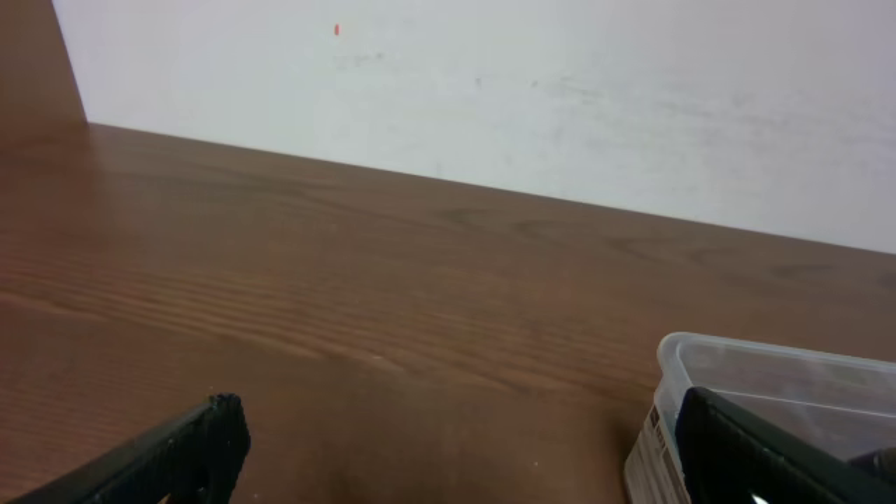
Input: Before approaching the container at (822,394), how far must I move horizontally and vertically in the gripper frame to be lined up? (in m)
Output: 0.204 to the right, 0.106 down
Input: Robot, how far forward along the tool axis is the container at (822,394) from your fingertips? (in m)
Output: 0.117
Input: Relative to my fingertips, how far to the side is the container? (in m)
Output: 0.204 to the right
